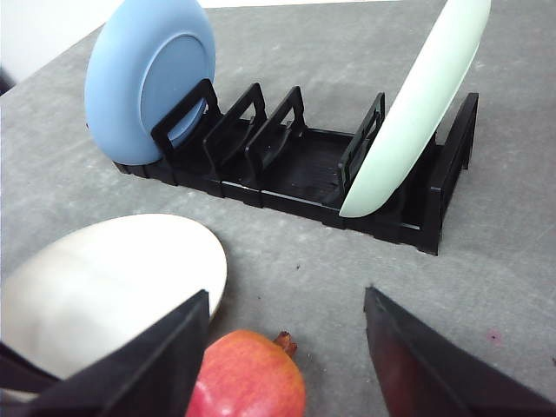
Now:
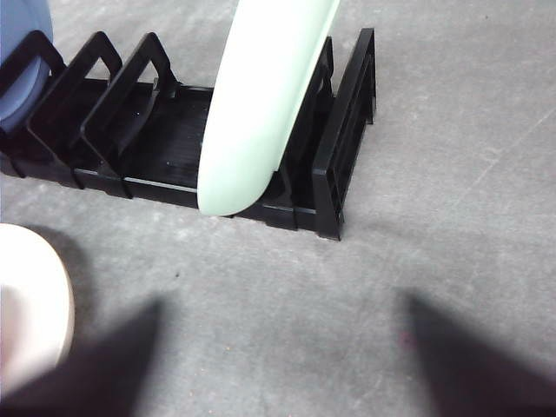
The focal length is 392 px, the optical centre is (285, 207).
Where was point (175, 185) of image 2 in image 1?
[303, 199]
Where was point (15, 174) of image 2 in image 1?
[171, 182]
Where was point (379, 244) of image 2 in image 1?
[471, 261]
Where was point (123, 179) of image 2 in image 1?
[261, 191]
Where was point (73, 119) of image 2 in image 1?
[223, 145]
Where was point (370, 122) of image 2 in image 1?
[465, 168]
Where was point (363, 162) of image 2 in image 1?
[458, 197]
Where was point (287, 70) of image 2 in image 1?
[433, 110]
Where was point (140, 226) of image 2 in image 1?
[268, 229]
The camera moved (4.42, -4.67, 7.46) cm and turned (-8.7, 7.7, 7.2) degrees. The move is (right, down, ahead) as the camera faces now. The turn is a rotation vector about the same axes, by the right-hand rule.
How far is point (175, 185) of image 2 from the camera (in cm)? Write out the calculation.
Match in image 1: (303, 199)
Lens distortion: small
With the camera's turn undone = (303, 199) rotated by (8.7, -7.7, -7.2) degrees = (245, 140)
Disparity in x = 245 - 175 = 70 px
Pixels from centre = 245 - 285 = -40 px
Depth = (focal length * move right - pixels from centre * move ahead) / disparity = (392 * 4.42 - (-40) * 7.46) / 70 = (1732.64 - (-298.4)) / 70 = 2031.04 / 70 = 29.0 cm
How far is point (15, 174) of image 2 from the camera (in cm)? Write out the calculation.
Match in image 1: (171, 182)
Lens distortion: small
With the camera's turn undone = (171, 182) rotated by (8.7, -7.7, -7.2) degrees = (102, 138)
Disparity in x = 102 - 15 = 87 px
Pixels from centre = 102 - 285 = -183 px
Depth = (focal length * move right - pixels from centre * move ahead) / disparity = (392 * 4.42 - (-183) * 7.46) / 87 = (1732.64 - (-1365.18)) / 87 = 3097.82 / 87 = 35.6 cm
